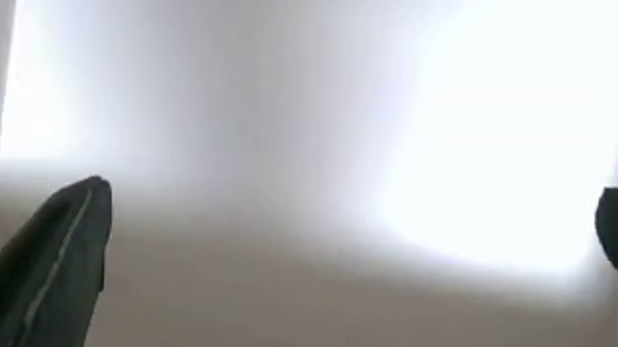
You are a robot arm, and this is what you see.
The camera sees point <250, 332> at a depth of 338 millimetres.
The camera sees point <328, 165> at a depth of 328 millimetres.
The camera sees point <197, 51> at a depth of 314 millimetres.
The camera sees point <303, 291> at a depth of 337 millimetres.
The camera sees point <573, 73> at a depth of 319 millimetres.
